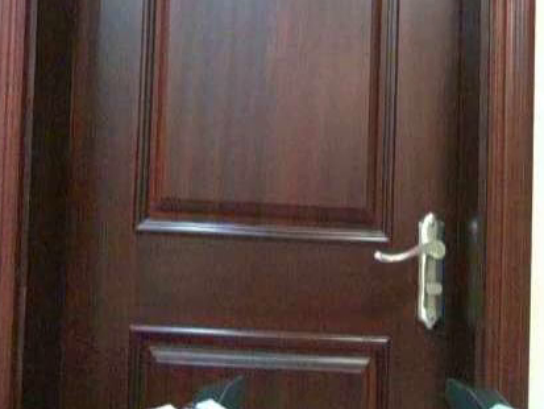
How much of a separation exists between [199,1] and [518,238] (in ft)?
2.02

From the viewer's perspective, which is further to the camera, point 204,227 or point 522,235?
point 204,227

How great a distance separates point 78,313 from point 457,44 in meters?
0.76

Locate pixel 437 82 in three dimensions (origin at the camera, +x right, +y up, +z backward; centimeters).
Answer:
(29.7, 16.4, -74.6)

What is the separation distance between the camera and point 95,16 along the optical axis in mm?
805

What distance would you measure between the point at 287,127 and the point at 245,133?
75mm

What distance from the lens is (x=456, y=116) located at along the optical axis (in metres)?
0.74

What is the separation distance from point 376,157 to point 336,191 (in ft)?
0.28

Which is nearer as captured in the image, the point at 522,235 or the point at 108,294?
the point at 522,235

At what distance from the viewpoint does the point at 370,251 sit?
2.419 ft

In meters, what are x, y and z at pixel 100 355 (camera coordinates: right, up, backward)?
(-0.294, -0.198, -0.767)

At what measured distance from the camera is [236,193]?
2.521 feet

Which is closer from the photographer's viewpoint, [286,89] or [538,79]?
[538,79]

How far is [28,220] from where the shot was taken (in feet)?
2.28

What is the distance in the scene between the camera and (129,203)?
783 mm

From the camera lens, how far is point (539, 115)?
25.06 inches

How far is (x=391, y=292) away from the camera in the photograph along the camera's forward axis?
0.73 m

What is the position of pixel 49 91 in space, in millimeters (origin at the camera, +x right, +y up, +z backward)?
(-353, 133, -744)

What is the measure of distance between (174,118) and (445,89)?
0.48 metres

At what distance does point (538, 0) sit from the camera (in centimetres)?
65.4

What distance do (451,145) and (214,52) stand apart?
1.438 feet
